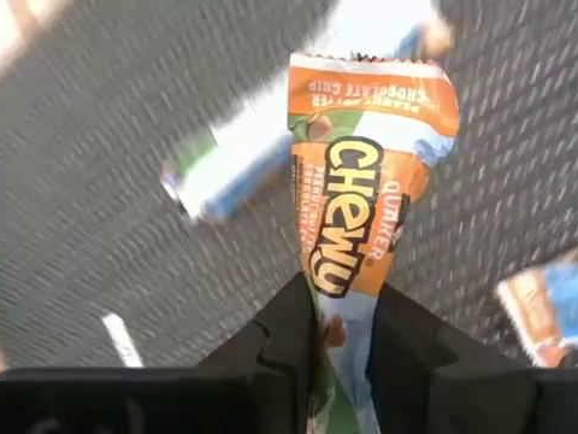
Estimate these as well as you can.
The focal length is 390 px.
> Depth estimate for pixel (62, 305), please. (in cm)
about 22.5 centimetres
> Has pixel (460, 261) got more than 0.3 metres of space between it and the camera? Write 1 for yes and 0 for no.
0
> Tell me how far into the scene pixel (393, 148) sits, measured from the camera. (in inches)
about 3.3 inches
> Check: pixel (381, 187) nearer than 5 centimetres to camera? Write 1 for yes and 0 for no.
0
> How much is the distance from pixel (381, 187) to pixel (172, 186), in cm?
about 13.5 centimetres
